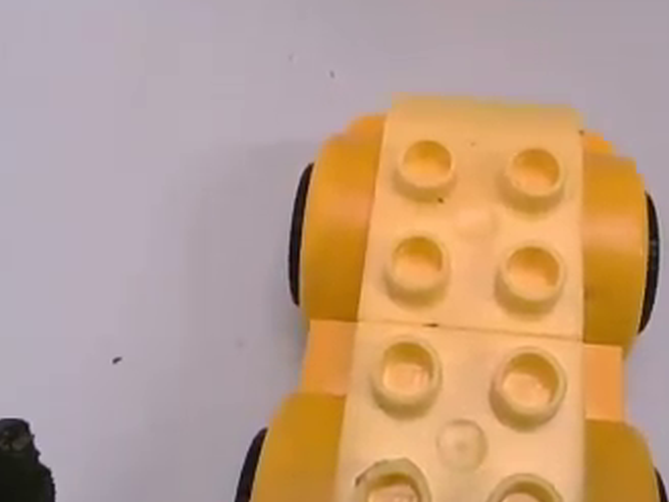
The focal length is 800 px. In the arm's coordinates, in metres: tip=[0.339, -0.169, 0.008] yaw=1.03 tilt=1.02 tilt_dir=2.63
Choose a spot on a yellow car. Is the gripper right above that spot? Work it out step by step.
Yellow car: at (459, 390)
Going straight down, the gripper lands at: (432, 480)
Error right in the picture ≈ 0.004 m
Error up in the picture ≈ 0.011 m
Picture right, in the arm's axes = (cos(yaw), sin(yaw)) = (cos(1.03), sin(1.03)) = (0.515, 0.857)
Picture up, in the arm's axes = (-sin(yaw), cos(yaw)) = (-0.857, 0.515)
Move = error right × picture right + error up × picture up = 0.004 × (0.515, 0.857) + 0.011 × (-0.857, 0.515) = (-0.007, 0.009) m
Goal = tip + move = (0.339, -0.169) + (-0.007, 0.009) = (0.332, -0.160) m
Distance to move = √((-0.007)² + 0.009²) = 0.011 m
Lined up (within 0.02 m)? 0.011 < 0.02, so yes
